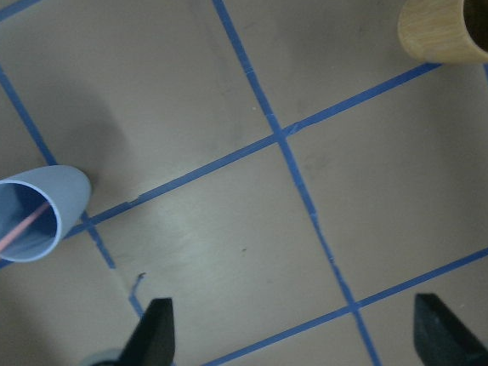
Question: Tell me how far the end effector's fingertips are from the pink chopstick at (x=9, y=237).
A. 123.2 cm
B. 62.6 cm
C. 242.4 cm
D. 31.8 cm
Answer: D. 31.8 cm

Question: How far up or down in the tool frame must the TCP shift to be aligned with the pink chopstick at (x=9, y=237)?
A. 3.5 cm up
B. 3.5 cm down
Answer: B. 3.5 cm down

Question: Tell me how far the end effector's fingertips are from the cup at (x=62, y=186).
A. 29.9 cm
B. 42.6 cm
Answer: A. 29.9 cm

